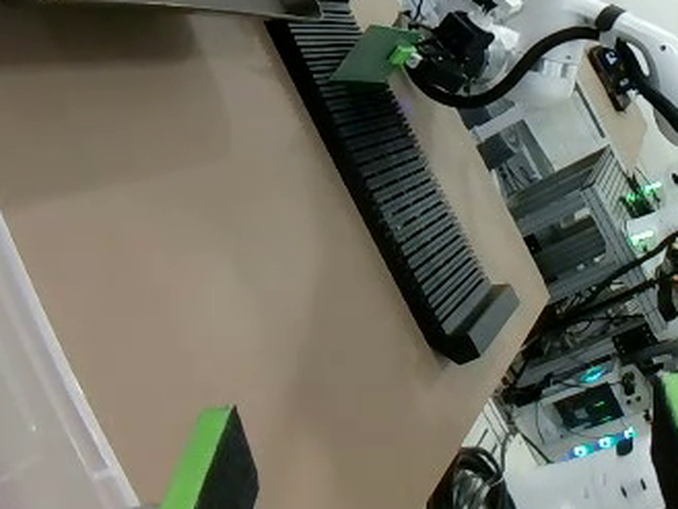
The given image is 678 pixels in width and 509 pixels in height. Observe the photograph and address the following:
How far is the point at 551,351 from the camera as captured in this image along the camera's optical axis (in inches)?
81.31

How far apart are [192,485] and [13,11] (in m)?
0.47

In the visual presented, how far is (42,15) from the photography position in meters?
0.52

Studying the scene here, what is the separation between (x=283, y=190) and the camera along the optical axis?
2.299 ft

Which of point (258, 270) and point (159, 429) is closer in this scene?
point (159, 429)

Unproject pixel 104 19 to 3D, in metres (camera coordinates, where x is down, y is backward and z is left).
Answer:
(-0.189, -0.575, 0.197)

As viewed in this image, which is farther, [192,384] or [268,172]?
[268,172]

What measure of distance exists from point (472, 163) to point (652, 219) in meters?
1.39

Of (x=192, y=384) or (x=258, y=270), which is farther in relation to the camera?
(x=258, y=270)

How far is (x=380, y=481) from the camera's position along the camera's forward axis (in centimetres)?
65.4

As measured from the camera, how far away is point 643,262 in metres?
2.15

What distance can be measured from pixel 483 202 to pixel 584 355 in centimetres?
106.9

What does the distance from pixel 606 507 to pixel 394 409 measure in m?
0.55

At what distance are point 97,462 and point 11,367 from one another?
0.06 metres

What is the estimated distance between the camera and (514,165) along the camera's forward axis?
2528 mm

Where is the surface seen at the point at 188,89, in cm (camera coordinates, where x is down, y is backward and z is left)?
(-14.2, -63.8, 13.4)

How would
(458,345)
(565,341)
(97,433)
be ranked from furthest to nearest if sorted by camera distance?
1. (565,341)
2. (458,345)
3. (97,433)

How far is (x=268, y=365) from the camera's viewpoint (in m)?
0.59

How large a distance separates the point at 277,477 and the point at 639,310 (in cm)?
181.3

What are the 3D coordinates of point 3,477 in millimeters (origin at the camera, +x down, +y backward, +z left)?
(118, -355, 178)

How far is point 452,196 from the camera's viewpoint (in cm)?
101.7

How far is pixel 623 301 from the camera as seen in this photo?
2125 mm

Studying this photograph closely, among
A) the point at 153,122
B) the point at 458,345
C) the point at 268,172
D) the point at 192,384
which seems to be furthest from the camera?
the point at 458,345
